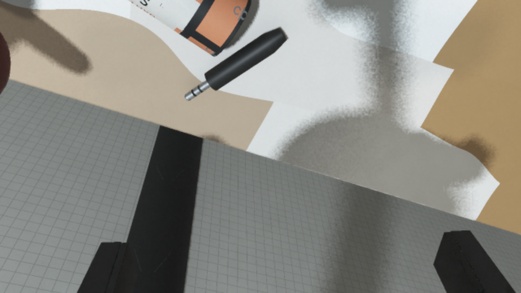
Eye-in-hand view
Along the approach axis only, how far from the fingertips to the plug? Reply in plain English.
About 8.0 centimeters, forward only.

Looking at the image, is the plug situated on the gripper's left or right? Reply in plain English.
left

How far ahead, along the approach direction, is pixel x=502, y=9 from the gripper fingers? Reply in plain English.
8.9 centimeters along the approach axis.

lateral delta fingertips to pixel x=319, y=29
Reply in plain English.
Close to 2.0 centimeters to the right.

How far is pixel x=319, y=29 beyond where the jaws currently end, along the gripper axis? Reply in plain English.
8.9 centimeters.

